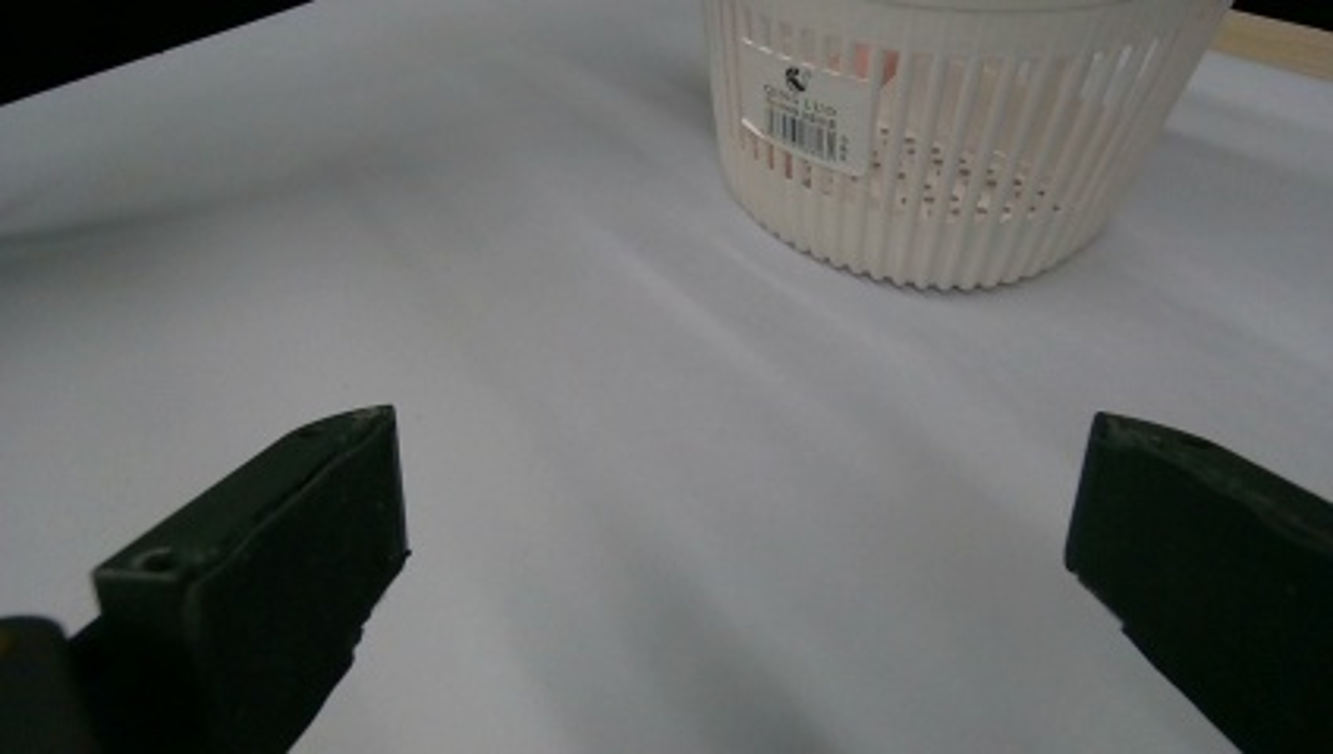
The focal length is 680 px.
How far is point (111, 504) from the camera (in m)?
0.216
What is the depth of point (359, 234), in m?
0.294
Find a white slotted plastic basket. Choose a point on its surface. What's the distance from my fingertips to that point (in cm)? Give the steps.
Where the fingertips would meet: at (718, 429), depth ≈ 11.2 cm
White slotted plastic basket: at (1001, 98), depth ≈ 17.5 cm
Forward = object depth − fingertip depth = 17.5 − 11.2 = 6.3 cm
Right of the fingertips ≈ 7.8 cm
Down from the fingertips ≈ -8.1 cm
Straight-line distance = √(forward² + right² + down²) = √(6.3² + 7.8² + (-8.1)²) = 12.9 cm
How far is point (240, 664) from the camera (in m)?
0.060
